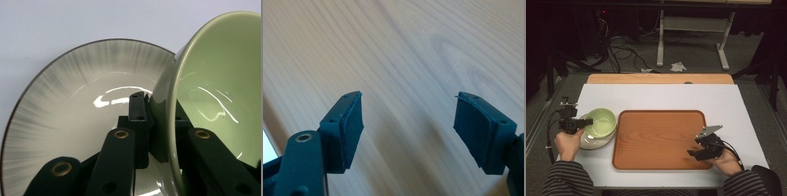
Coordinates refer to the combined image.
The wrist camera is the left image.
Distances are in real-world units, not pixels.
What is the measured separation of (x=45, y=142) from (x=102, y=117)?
0.159 feet

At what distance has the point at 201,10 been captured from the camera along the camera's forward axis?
0.25 m

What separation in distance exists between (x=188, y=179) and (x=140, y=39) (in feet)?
0.54

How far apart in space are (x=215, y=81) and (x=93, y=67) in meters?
0.11

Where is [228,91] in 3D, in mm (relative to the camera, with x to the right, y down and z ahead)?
(94, -7, 168)

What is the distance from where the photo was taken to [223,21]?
0.10m

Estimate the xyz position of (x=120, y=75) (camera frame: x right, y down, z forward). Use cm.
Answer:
(-0.9, -2.1, 16.9)

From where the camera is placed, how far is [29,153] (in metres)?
0.12

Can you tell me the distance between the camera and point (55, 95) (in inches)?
5.43

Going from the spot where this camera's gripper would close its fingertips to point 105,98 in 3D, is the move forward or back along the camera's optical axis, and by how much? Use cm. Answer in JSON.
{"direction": "forward", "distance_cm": 4.8}

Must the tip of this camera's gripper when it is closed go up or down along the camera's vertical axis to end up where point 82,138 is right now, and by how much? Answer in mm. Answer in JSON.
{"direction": "down", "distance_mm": 26}

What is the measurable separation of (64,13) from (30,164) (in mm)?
144

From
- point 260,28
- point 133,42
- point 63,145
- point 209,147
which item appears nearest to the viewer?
point 209,147

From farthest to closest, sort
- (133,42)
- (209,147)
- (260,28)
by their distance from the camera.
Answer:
(133,42) → (260,28) → (209,147)

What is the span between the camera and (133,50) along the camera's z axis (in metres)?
0.16

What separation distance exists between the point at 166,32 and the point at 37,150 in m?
0.18

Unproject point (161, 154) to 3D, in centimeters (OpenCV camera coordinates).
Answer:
(1.4, 2.6, 8.0)

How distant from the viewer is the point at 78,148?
0.470 ft

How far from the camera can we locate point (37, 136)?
128 mm

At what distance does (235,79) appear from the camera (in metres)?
0.16

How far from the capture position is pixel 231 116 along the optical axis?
0.17m

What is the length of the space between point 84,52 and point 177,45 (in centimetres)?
11.8

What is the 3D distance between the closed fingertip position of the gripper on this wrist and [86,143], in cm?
6.5

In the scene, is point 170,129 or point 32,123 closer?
point 170,129

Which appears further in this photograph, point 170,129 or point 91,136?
point 91,136

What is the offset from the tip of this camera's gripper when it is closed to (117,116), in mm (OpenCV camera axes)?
(-24, 9, 47)

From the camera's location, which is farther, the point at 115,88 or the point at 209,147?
the point at 115,88
